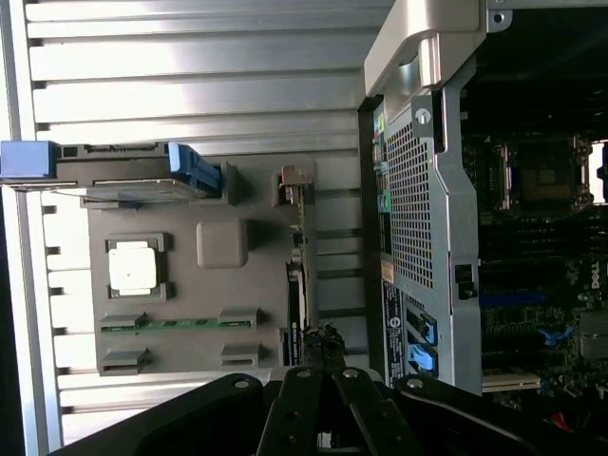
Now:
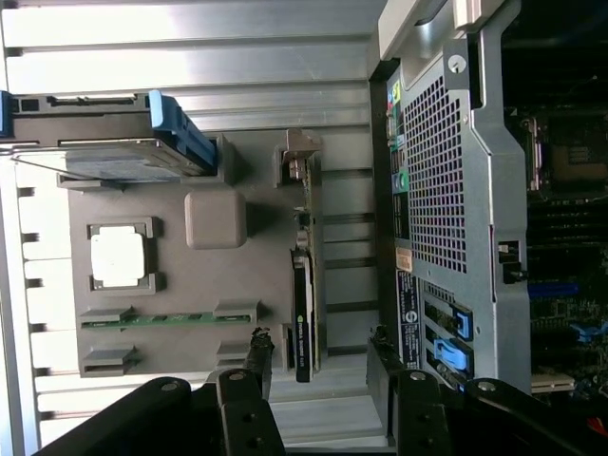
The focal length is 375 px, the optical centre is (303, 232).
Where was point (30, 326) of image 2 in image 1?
[53, 330]
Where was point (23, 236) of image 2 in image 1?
[47, 249]
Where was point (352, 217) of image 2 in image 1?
[343, 232]
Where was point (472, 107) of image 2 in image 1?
[436, 152]
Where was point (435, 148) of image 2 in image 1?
[410, 179]
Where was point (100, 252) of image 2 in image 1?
[117, 264]
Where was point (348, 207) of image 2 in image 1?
[339, 223]
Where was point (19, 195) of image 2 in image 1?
[43, 212]
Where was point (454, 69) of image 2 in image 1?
[421, 119]
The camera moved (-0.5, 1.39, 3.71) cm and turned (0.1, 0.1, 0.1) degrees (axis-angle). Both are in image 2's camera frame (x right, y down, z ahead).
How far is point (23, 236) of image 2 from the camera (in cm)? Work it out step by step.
In image 1: (47, 249)
Lens distortion: small
Without the rotation = (47, 249) rotated by (-0.1, -0.1, -0.1) degrees = (46, 250)
Parallax in x = 46 - 23 = 23 px
Pixels from centre = 46 - 303 = -257 px
Depth = (focal length × move right - pixels from centre × move ahead) / parallax = (375 × (-0.5) - (-257) × 3.71) / 23 = (-187.5 - (-953.47)) / 23 = 765.97 / 23 = 33.3 cm
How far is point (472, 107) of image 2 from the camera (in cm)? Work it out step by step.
In image 1: (436, 152)
Lens distortion: small
Without the rotation = (436, 152) rotated by (-0.1, -0.1, -0.1) degrees = (435, 153)
Parallax in y = 153 - 107 = 46 px
Pixels from centre = 153 - 232 = -79 px
Depth = (focal length × move down - pixels from centre × move ahead) / parallax = (375 × 1.39 - (-79) × 3.71) / 46 = (521.25 - (-293.09)) / 46 = 814.34 / 46 = 17.7 cm
